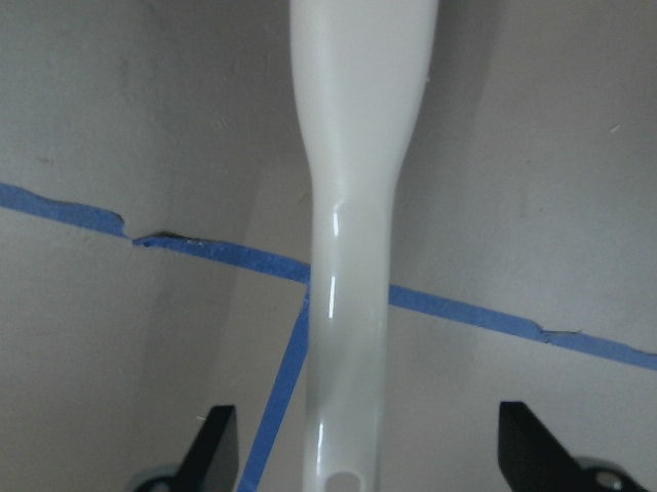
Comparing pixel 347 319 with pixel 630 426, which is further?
pixel 630 426

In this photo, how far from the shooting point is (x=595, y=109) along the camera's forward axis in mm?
186

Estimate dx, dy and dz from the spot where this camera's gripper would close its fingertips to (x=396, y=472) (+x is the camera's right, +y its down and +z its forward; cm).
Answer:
(2.3, 6.4, 9.7)

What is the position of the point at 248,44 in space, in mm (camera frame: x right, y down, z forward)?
(-30, -70, 168)

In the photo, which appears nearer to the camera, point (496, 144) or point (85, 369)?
point (496, 144)

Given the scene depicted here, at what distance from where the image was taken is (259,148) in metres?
0.183

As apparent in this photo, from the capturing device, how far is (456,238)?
204 millimetres

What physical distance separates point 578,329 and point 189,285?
0.183 metres

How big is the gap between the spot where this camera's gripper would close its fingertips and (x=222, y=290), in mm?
85

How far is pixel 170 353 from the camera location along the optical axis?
0.216 m

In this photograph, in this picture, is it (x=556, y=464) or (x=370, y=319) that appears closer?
(x=556, y=464)

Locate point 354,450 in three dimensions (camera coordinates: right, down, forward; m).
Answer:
(0.006, 0.065, 0.148)

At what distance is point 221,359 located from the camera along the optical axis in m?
0.220

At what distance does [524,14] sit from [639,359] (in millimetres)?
178

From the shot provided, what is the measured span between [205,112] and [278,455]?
17.4 centimetres

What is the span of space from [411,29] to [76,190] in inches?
5.46

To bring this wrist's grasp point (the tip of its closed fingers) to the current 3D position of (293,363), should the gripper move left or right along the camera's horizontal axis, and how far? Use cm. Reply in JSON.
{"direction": "left", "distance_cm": 3.0}

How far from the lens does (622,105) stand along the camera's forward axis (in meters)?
0.186

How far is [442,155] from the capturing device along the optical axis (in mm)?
188

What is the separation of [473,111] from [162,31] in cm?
11.7

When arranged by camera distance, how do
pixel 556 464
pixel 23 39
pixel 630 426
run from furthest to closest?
pixel 630 426 > pixel 23 39 > pixel 556 464

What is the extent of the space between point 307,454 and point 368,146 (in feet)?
0.271

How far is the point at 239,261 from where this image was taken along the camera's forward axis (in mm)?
201

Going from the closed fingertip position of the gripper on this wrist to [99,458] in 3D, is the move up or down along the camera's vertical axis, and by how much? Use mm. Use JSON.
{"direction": "down", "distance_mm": 49}

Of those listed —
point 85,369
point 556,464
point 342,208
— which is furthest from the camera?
point 85,369

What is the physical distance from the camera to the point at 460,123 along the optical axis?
0.603 ft

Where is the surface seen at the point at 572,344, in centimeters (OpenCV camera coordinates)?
(11.6, 5.0, 23.1)
